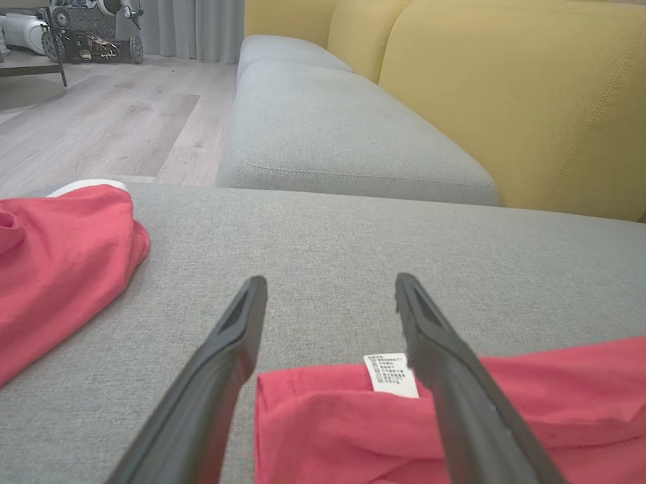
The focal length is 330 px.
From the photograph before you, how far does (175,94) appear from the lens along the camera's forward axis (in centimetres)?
212.1

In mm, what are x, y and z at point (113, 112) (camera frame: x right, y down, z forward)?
(-1050, -651, 1665)

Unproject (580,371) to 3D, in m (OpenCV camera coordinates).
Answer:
(0.178, 0.089, 0.213)

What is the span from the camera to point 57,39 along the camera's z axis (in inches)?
88.22

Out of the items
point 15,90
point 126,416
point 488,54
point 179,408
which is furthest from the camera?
point 15,90

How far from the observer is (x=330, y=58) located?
6.109 feet

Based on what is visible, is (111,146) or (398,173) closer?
(398,173)

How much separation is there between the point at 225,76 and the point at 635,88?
2842 millimetres

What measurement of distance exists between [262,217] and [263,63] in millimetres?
1176

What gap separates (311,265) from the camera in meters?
0.283

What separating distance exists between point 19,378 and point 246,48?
7.139 ft

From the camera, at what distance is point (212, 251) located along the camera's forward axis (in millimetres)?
285

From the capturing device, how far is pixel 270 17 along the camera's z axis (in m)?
2.484

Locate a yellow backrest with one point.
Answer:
[544,101]

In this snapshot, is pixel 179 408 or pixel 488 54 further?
pixel 488 54

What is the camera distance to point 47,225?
0.731 feet

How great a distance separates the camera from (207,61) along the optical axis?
3264 millimetres

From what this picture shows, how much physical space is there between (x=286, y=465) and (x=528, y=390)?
157 millimetres
